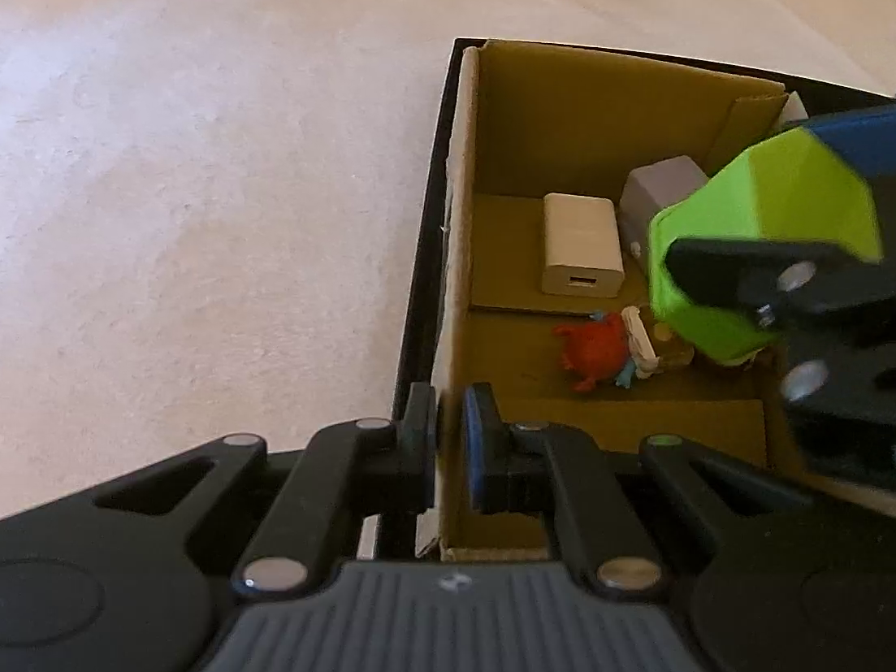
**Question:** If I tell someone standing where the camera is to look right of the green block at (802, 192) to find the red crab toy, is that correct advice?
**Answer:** No

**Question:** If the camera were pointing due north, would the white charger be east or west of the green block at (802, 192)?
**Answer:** West

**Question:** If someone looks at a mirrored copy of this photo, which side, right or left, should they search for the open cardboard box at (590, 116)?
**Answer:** Left

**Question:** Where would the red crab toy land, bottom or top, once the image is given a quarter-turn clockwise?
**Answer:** Bottom

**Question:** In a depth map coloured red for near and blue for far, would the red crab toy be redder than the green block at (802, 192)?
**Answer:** No

